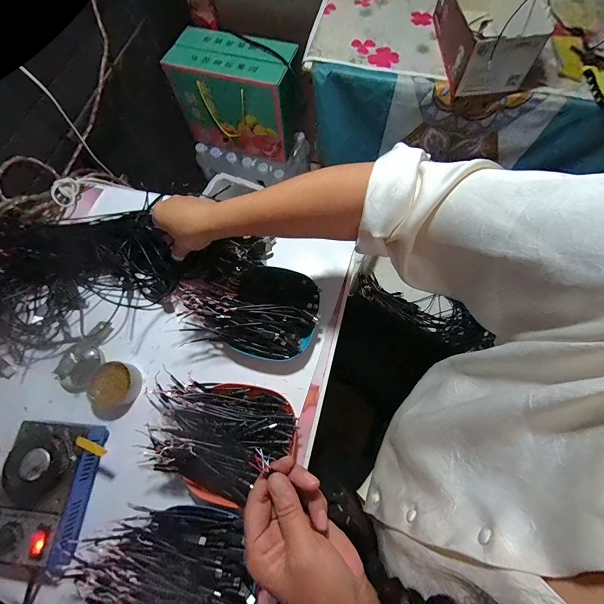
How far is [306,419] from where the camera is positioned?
401mm

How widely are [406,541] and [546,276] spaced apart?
242 millimetres

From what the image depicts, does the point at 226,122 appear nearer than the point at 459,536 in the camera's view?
No

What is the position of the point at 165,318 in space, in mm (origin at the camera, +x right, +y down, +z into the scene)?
(-218, 26, 463)

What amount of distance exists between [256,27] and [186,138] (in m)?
0.358

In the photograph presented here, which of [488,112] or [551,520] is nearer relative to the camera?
[551,520]

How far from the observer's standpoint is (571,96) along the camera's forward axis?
561 millimetres

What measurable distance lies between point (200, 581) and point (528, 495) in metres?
0.326

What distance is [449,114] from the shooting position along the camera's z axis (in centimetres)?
62.5

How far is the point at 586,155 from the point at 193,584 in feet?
3.317

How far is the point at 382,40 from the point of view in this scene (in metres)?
0.621

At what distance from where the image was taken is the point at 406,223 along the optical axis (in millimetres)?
264

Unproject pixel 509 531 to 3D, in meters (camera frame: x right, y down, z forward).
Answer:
(0.137, 0.152, 0.191)

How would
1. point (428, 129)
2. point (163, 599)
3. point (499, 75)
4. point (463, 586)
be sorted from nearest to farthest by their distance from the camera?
point (463, 586) < point (163, 599) < point (499, 75) < point (428, 129)

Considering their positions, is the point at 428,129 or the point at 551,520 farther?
the point at 428,129

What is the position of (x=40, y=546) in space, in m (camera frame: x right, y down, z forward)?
(-0.296, 0.277, 0.328)

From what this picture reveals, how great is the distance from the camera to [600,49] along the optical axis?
581 mm

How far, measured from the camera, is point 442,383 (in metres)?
0.318

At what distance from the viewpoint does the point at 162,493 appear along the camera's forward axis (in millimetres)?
382

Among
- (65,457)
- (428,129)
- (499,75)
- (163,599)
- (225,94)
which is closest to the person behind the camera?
(163,599)

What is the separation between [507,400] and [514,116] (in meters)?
0.669

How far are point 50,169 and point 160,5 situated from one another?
552 mm

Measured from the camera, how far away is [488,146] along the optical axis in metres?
0.678
